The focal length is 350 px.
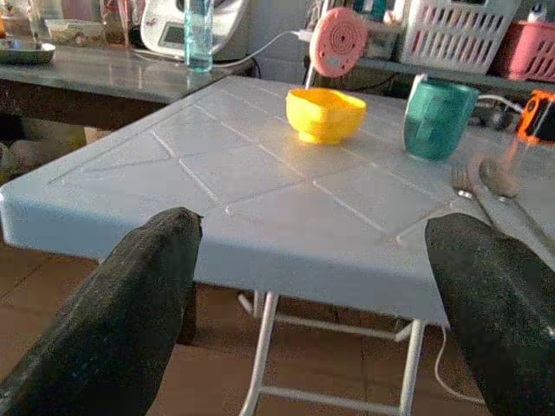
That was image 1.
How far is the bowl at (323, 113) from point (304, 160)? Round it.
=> 6 cm.
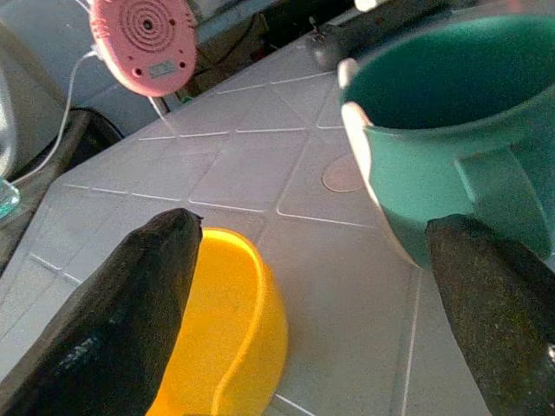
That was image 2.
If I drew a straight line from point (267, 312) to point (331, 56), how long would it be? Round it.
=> 31 cm.
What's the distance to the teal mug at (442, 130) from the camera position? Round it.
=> 10 cm.
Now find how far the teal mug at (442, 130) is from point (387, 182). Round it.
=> 3 cm.
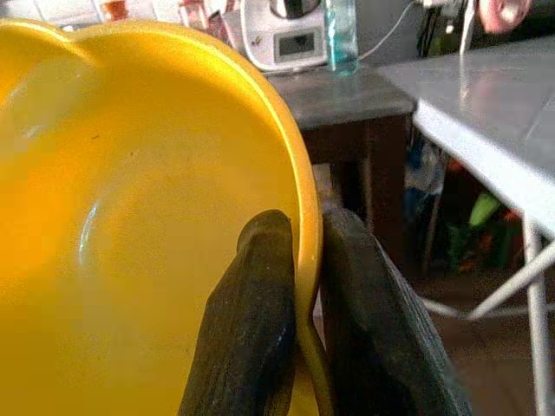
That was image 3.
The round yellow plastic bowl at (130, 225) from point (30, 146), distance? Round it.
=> 5 cm.
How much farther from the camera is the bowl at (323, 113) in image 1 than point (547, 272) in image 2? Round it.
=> 34 cm.
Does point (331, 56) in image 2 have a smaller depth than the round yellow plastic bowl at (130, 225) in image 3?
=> No.
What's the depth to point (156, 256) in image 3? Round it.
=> 14 cm.
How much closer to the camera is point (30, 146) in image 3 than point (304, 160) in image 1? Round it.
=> 26 cm.
